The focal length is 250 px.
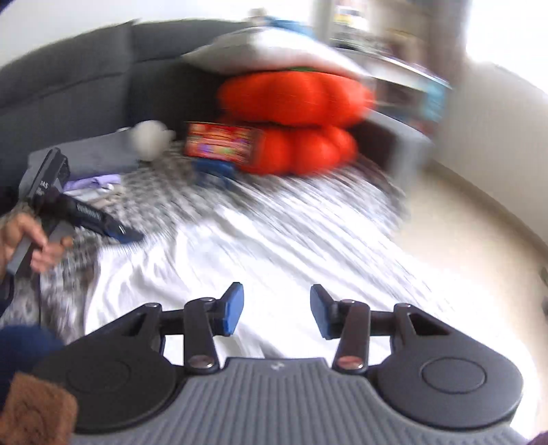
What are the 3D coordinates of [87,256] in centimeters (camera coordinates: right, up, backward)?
(-32.5, -5.0, -35.1)

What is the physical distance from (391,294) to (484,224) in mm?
1549

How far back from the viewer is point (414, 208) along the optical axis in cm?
131.7

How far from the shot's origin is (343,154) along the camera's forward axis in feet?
1.90

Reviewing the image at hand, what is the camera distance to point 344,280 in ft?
1.15

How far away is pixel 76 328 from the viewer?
23.7cm

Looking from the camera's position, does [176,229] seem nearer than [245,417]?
No

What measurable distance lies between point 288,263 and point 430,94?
1.53m

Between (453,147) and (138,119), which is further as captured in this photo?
(453,147)

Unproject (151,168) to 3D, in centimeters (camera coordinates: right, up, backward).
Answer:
(-31.6, 15.0, -58.5)

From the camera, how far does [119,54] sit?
1.706 feet

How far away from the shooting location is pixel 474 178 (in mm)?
1438

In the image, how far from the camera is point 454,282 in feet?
2.90

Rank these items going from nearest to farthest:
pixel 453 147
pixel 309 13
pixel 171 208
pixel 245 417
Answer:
pixel 245 417, pixel 171 208, pixel 309 13, pixel 453 147

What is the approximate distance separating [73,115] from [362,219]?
32.51 inches

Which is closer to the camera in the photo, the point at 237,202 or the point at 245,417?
the point at 245,417

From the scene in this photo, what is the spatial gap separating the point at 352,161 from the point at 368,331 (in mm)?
630

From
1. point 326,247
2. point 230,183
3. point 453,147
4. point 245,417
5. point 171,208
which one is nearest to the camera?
point 245,417

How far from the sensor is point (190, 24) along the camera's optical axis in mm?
625

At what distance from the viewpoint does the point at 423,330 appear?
0.228 ft

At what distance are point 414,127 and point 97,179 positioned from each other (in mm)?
1869

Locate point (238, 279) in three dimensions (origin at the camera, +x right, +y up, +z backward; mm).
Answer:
(-48, -69, -331)

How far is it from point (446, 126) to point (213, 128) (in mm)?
1824
